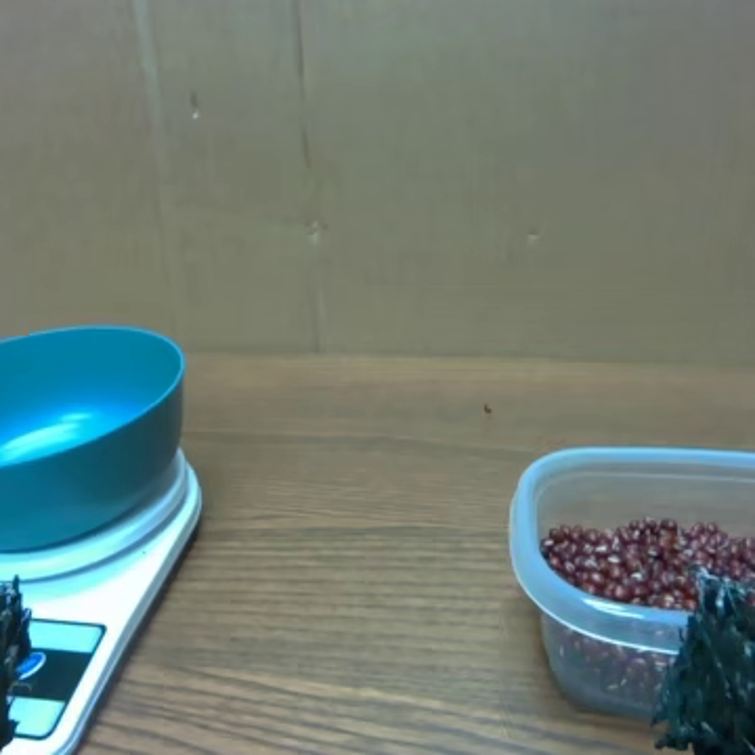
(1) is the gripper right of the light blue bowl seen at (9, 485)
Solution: Yep.
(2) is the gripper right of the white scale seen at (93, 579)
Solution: Yep.
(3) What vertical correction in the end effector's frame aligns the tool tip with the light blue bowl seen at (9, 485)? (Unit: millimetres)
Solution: The up/down offset of the light blue bowl seen at (9, 485) from the tool axis, in the tool frame, is 99 mm down.
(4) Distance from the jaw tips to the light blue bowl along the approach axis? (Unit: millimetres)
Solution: The forward distance from the fingertips along the tool axis to the light blue bowl is 181 mm.
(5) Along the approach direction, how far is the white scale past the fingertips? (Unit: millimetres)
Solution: Ignoring sideways offset, the white scale is ahead of the fingertips along the tool axis by 196 mm.
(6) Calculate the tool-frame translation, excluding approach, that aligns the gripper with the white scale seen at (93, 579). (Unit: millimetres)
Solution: To center the white scale seen at (93, 579) on the tool axis, the gripper moves 135 mm left and 165 mm down.
